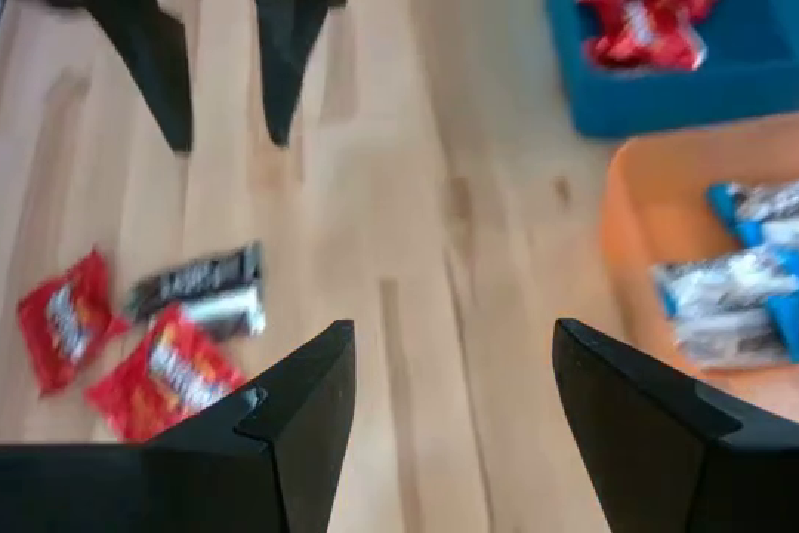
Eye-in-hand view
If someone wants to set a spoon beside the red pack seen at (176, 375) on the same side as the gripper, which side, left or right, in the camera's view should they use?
right
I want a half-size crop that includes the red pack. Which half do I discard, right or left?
right
